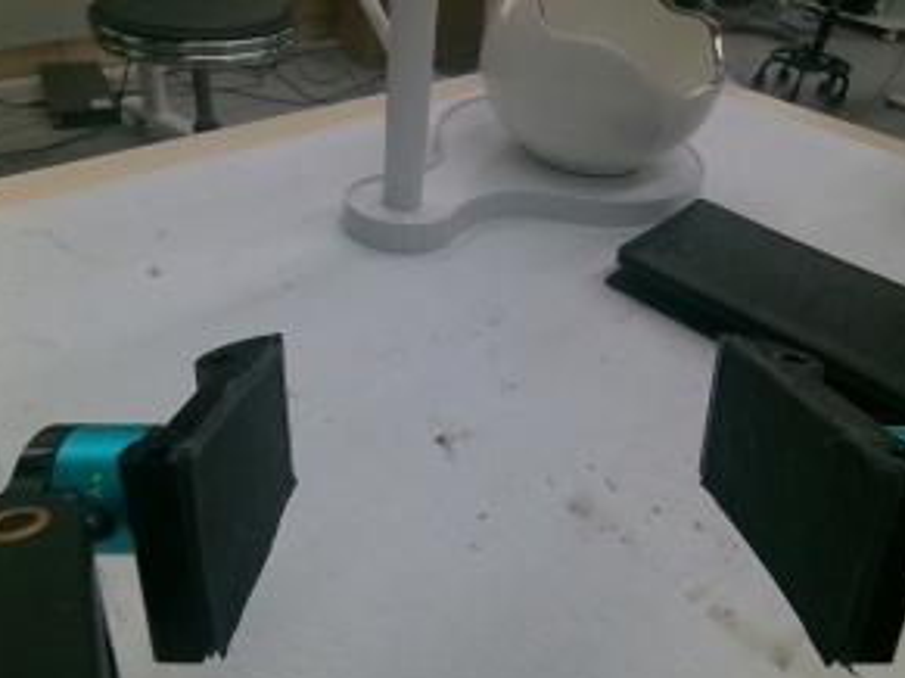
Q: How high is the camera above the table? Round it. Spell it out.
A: seven inches
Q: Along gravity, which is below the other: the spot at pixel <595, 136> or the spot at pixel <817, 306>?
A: the spot at pixel <817, 306>
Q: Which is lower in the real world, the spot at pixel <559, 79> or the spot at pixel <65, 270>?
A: the spot at pixel <65, 270>
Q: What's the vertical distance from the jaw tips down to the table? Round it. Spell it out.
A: four inches
